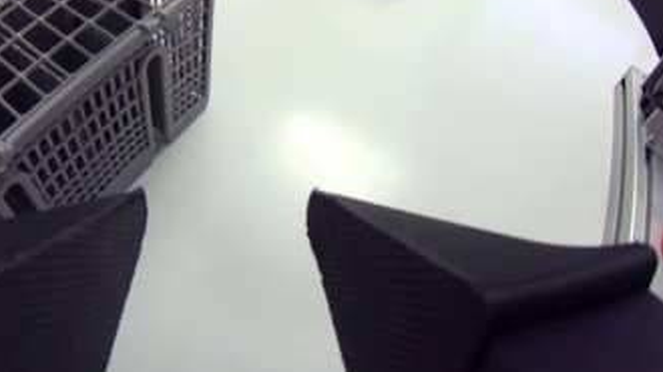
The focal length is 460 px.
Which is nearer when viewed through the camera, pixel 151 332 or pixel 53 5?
pixel 53 5

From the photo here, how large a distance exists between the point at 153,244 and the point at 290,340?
10.0 centimetres

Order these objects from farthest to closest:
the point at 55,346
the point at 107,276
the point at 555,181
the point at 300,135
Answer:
the point at 555,181, the point at 300,135, the point at 107,276, the point at 55,346

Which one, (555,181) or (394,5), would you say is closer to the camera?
(555,181)

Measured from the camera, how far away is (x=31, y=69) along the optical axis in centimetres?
15.7

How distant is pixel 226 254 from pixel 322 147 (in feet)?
0.341

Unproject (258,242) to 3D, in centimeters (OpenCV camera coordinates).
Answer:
(-4.4, 3.5, 27.9)

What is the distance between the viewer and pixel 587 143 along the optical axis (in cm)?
39.7

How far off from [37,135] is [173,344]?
0.455 ft

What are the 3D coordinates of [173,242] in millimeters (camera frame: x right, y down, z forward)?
(-93, 36, 264)

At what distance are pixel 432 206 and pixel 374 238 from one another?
0.253 meters

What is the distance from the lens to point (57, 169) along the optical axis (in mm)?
187

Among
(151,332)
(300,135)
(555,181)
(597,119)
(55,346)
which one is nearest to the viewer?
(55,346)

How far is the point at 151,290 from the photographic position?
0.247 m

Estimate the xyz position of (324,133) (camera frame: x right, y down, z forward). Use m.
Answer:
(-0.005, -0.038, 0.331)

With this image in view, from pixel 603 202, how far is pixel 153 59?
1.267ft

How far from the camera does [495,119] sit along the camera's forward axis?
38.0 centimetres

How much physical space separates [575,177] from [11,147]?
411 millimetres

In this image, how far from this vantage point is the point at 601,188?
0.374 metres

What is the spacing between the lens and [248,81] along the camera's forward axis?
337 mm

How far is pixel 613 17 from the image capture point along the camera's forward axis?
553mm

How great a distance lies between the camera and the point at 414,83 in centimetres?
37.8

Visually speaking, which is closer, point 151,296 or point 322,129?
point 151,296
